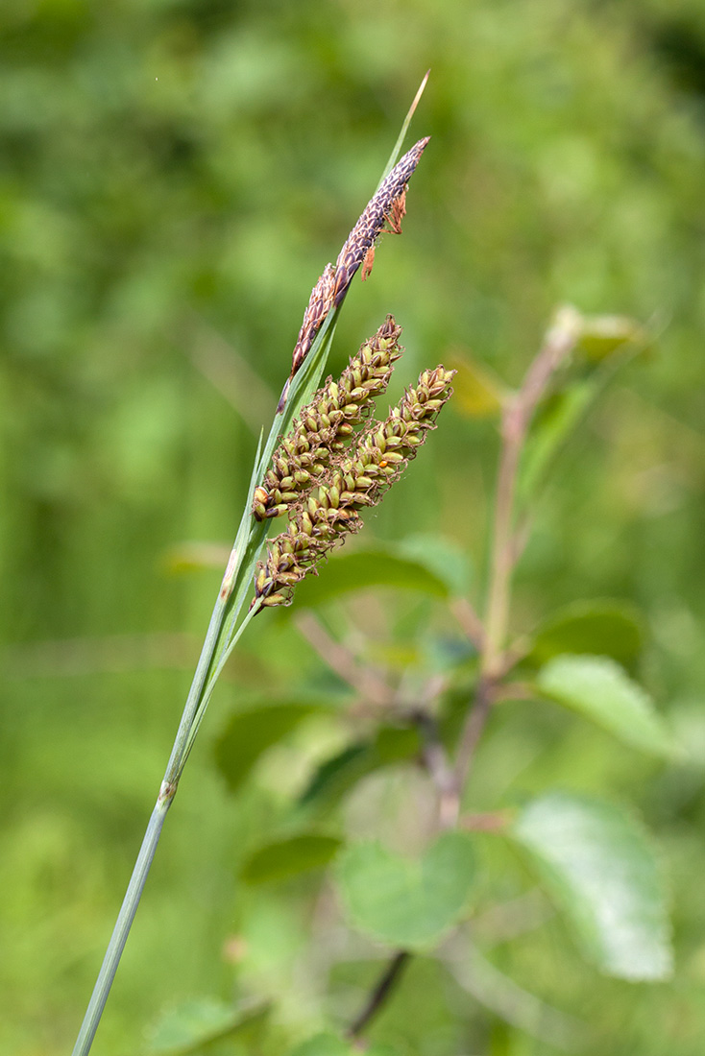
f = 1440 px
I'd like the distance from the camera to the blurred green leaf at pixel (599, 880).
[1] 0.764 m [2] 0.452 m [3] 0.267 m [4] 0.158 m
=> [3] 0.267 m
